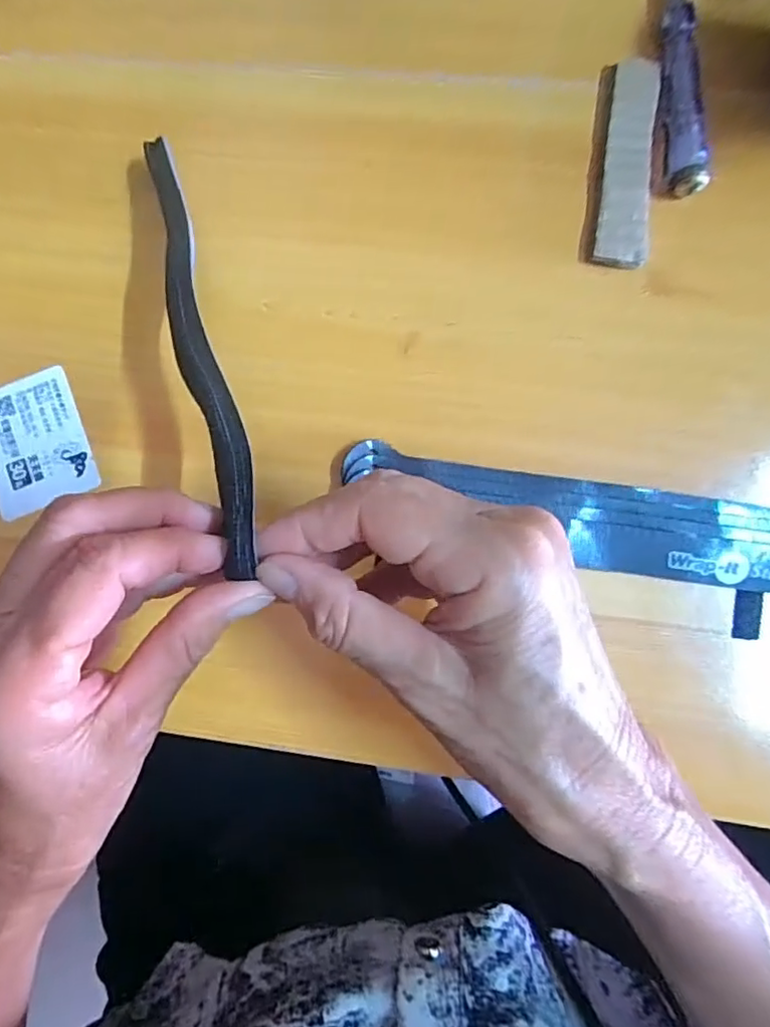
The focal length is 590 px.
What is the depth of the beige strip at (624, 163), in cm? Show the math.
Edges: (636, 58), (615, 268)
Actual size ~ 8.8 cm
Size in the image = sqrt((636 - 615)**2 + (268 - 58)**2) = 211 px
Distance from the camera = focal length * actual size / size in the image = 590 * 8.8 / 211 = 24.6 cm
